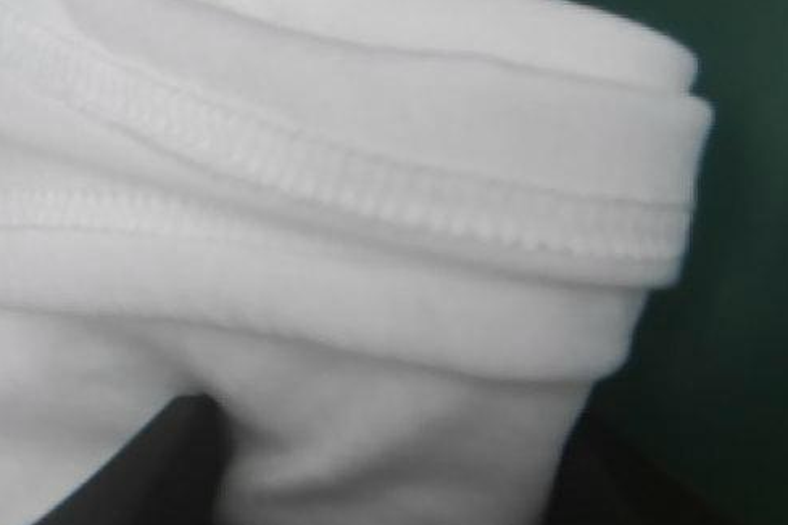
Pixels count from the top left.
Operator: Sideways and up-down adjustment to point the claw at the T-shirt @ 324,134 (inches)? Return JSON. Use signs: + is right and up.
Robot: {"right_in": -0.2, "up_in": 2.1}
Operator: Report the depth value at the T-shirt @ 324,134. In inches, please. Return JSON.
Robot: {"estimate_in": 3.5}
